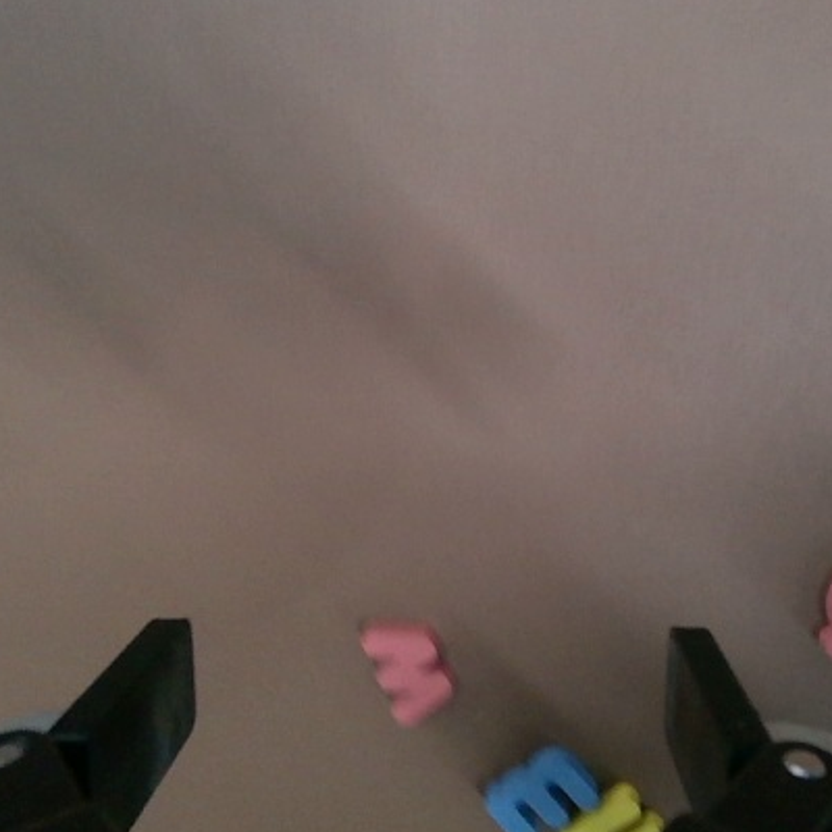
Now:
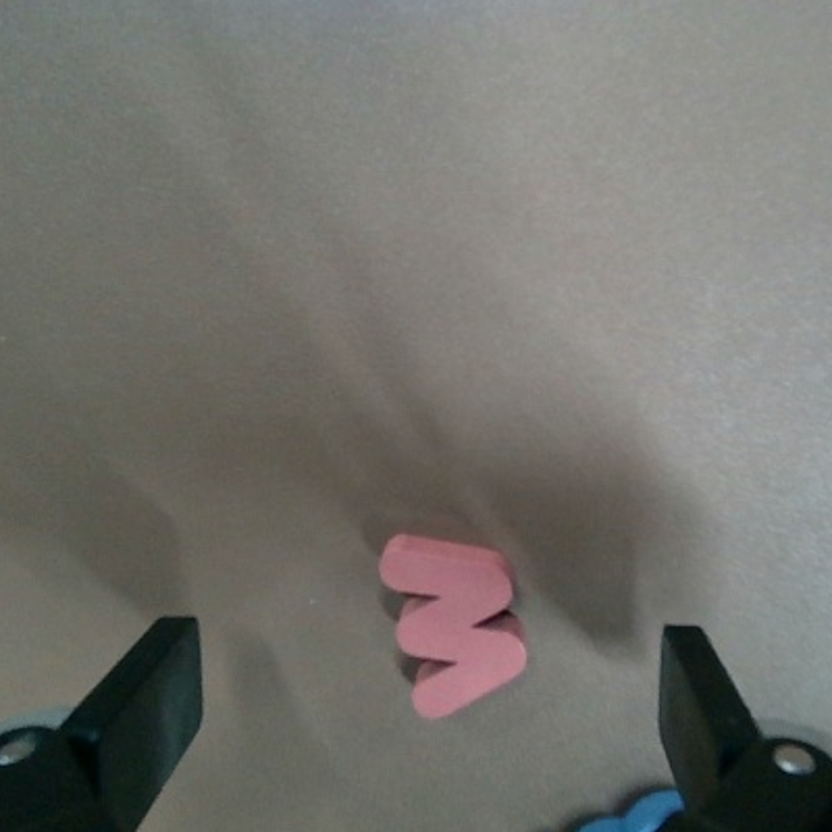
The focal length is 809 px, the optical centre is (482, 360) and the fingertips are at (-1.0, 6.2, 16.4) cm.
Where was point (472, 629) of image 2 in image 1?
[416, 676]
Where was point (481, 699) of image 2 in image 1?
[429, 711]
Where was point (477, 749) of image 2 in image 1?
[432, 738]
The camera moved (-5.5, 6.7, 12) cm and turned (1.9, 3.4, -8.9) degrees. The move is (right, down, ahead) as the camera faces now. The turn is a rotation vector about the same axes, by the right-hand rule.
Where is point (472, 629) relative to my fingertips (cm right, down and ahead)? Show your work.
Same point in image 1: (416, 676)
Lens distortion: small
With the camera's turn undone = (416, 676) rotated by (-1.9, -3.4, 8.9) degrees = (315, 692)
Shift in x = 315 - 472 = -157 px
Pixels from centre = 315 - 482 = -167 px
Depth = (focal length · move right - pixels from centre · move ahead) / shift = (809 · (-5.5) - (-167) · 12) / (-157) = (-4449.5 - (-2004)) / (-157) = -2445.5 / (-157) = 15.6 cm
Right of the camera = (x - centre x) · depth / focal length = (472 - 482) · 15.6 / 809 = -0.2 cm
Down from the camera = (y - centre y) · depth / focal length = (629 - 360) · 15.6 / 809 = 5.2 cm
From the fingertips = (right, down, depth) - fingertips = (-0.2, 5.2, 15.6) - (-1.0, 6.2, 16.4) = (0.8, -1.0, -0.8) cm
Is that point where the fingertips would close? maybe
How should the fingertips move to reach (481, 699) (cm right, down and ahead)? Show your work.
Same point in image 1: (429, 711)
Lens distortion: small
With the camera's turn undone = (429, 711) rotated by (-1.9, -3.4, 8.9) degrees = (322, 730)
Shift in x = 322 - 481 = -159 px
Pixels from centre = 322 - 482 = -160 px
Depth = (focal length · move right - pixels from centre · move ahead) / shift = (809 · (-5.5) - (-160) · 12) / (-159) = (-4449.5 - (-1920)) / (-159) = -2529.5 / (-159) = 15.9 cm
Right of the camera = (x - centre x) · depth / focal length = (481 - 482) · 15.9 / 809 = 0.0 cm
Down from the camera = (y - centre y) · depth / focal length = (699 - 360) · 15.9 / 809 = 6.7 cm
From the fingertips = (right, down, depth) - fingertips = (0.0, 6.7, 15.9) - (-1.0, 6.2, 16.4) = (1.0, 0.5, -0.5) cm
Is that point where the fingertips would close? yes
